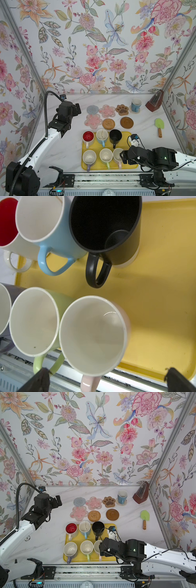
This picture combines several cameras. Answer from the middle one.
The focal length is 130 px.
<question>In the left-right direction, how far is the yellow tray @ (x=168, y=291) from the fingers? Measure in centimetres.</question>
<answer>Right: 10.4 centimetres</answer>
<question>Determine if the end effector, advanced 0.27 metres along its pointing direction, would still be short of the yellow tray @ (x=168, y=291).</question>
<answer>No</answer>
